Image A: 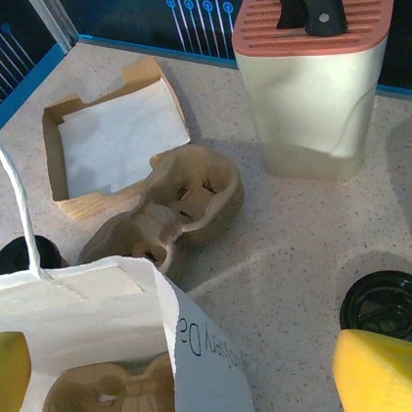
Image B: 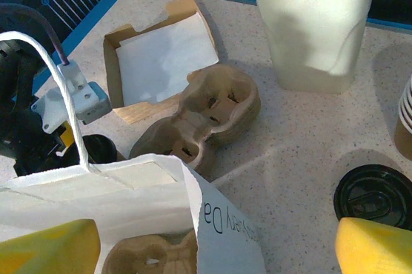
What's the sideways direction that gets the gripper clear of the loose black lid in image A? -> Left
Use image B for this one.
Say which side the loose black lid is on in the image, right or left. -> Right
